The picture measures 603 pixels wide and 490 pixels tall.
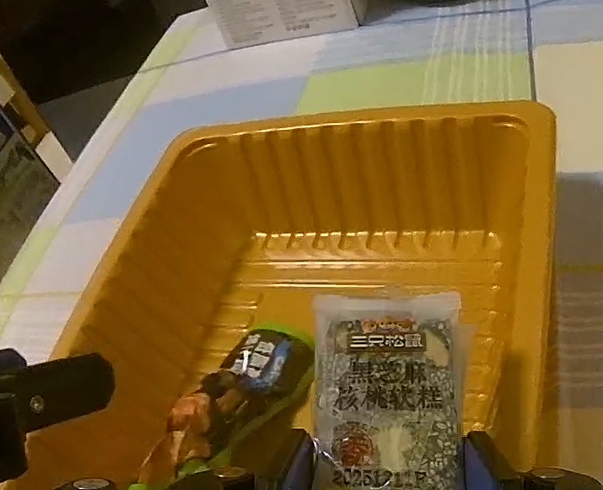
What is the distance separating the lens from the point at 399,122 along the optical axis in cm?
30.5

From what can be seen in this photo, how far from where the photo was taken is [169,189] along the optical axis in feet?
1.11

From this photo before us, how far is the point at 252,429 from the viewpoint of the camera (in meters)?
0.26

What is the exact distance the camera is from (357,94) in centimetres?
45.2

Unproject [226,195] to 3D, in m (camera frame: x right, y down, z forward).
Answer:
(-0.043, -0.029, 0.363)

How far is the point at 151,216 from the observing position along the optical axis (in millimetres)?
324

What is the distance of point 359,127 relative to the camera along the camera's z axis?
0.31 meters

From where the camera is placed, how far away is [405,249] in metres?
0.33

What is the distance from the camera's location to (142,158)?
49.7 cm

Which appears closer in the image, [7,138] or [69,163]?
[7,138]

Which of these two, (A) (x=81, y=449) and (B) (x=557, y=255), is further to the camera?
(B) (x=557, y=255)

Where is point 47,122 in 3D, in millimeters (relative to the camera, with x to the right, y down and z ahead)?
(-427, -207, 983)

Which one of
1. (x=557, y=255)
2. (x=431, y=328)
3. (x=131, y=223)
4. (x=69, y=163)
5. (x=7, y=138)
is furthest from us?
(x=69, y=163)

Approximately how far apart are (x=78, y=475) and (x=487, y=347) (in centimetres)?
19.4

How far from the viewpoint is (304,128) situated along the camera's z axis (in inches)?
12.80

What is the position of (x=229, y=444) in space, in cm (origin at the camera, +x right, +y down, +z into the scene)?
(-3.1, 8.1, 25.0)

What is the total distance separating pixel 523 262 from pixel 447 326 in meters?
0.09

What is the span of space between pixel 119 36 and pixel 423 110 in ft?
2.12

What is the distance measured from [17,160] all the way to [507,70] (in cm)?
75.0

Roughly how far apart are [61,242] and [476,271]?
0.31m

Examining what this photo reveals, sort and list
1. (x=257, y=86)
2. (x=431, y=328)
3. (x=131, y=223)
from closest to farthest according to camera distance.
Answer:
(x=431, y=328) < (x=131, y=223) < (x=257, y=86)

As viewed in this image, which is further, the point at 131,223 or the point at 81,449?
the point at 131,223

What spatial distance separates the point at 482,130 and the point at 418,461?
199 mm
